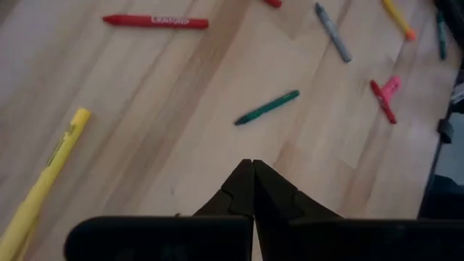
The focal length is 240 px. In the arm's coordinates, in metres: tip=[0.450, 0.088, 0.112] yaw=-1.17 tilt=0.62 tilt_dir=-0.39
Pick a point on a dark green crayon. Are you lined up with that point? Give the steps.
Dark green crayon: pixel (280, 101)
Spot straight below the gripper: (185, 161)
Offset right in the picture ≈ 0.103 m
Offset up in the picture ≈ 0.065 m
Picture right, in the arm's axes = (cos(yaw), sin(yaw)) = (cos(-1.17), sin(-1.17)) = (0.390, -0.921)
Picture up, in the arm's axes = (-sin(yaw), cos(yaw)) = (0.921, 0.390)
Move = offset right × picture right + offset up × picture up = 0.103 × (0.390, -0.921) + 0.065 × (0.921, 0.390) = (0.100, -0.070) m
Goal = tip + move = (0.450, 0.088) + (0.100, -0.070) = (0.550, 0.018) m
Length of the move = √(0.100² + (-0.070)²) = 0.122 m
Lined up (within 0.02 m)? 0.122 ≥ 0.02, so no
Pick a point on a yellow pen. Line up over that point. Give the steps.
Yellow pen: pixel (15, 236)
Spot straight below the gripper: (185, 161)
Offset right in the picture ≈ -0.116 m
Offset up in the picture ≈ -0.046 m
Picture right, in the arm's axes = (cos(yaw), sin(yaw)) = (cos(-1.17), sin(-1.17)) = (0.390, -0.921)
Picture up, in the arm's axes = (-sin(yaw), cos(yaw)) = (0.921, 0.390)
Move = offset right × picture right + offset up × picture up = -0.116 × (0.390, -0.921) + (-0.046) × (0.921, 0.390) = (-0.088, 0.089) m
Goal = tip + move = (0.450, 0.088) + (-0.088, 0.089) = (0.362, 0.177) m
Length of the move = √((-0.088)² + 0.089²) = 0.125 m
Lined up before moving (within 0.02 m)? 0.125 ≥ 0.02, so no
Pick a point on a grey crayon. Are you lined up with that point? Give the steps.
Grey crayon: pixel (330, 28)
Spot straight below the gripper: (185, 161)
Offset right in the picture ≈ 0.181 m
Offset up in the picture ≈ 0.165 m
Picture right, in the arm's axes = (cos(yaw), sin(yaw)) = (cos(-1.17), sin(-1.17)) = (0.390, -0.921)
Picture up, in the arm's axes = (-sin(yaw), cos(yaw)) = (0.921, 0.390)
Move = offset right × picture right + offset up × picture up = 0.181 × (0.390, -0.921) + 0.165 × (0.921, 0.390) = (0.223, -0.102) m
Goal = tip + move = (0.450, 0.088) + (0.223, -0.102) = (0.673, -0.014) m
Length of the move = √(0.223² + (-0.102)²) = 0.245 m
Lined up (within 0.02 m)? 0.245 ≥ 0.02, so no
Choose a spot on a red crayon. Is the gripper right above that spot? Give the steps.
Red crayon: pixel (146, 21)
Spot straight below the gripper: (185, 161)
Offset right in the picture ≈ -0.040 m
Offset up in the picture ≈ 0.117 m
Picture right, in the arm's axes = (cos(yaw), sin(yaw)) = (cos(-1.17), sin(-1.17)) = (0.390, -0.921)
Picture up, in the arm's axes = (-sin(yaw), cos(yaw)) = (0.921, 0.390)
Move = offset right × picture right + offset up × picture up = -0.040 × (0.390, -0.921) + 0.117 × (0.921, 0.390) = (0.092, 0.082) m
Goal = tip + move = (0.450, 0.088) + (0.092, 0.082) = (0.542, 0.170) m
Length of the move = √(0.092² + 0.082²) = 0.123 m
Lined up (within 0.02 m)? 0.123 ≥ 0.02, so no
